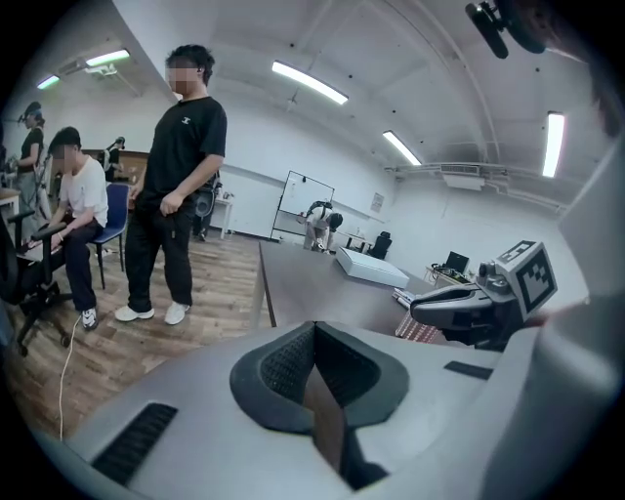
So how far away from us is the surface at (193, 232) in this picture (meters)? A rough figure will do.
About 2.21 meters.
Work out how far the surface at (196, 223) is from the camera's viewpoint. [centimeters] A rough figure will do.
About 216 centimeters.
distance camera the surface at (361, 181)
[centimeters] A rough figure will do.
About 381 centimeters.
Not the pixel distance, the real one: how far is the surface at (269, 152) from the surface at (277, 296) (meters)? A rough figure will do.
About 3.42 meters.
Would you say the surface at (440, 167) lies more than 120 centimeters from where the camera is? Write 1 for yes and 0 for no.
1
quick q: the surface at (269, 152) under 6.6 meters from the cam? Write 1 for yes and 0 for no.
1
